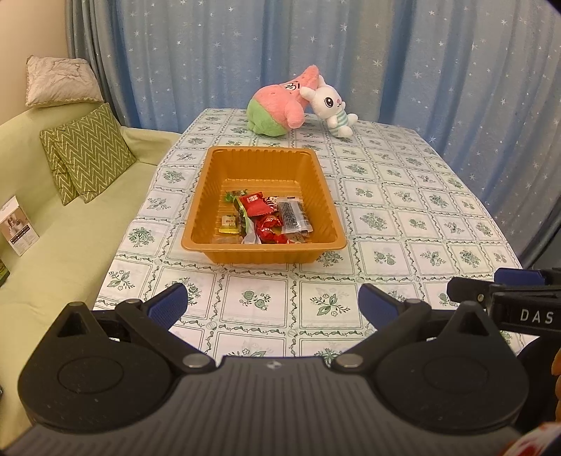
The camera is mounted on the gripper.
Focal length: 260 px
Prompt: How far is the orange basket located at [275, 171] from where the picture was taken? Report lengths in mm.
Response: 531

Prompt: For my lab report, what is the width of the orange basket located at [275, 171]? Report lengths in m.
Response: 0.212

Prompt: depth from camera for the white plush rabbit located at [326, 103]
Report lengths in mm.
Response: 643

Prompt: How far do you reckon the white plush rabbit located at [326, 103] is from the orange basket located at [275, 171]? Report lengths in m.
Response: 0.278

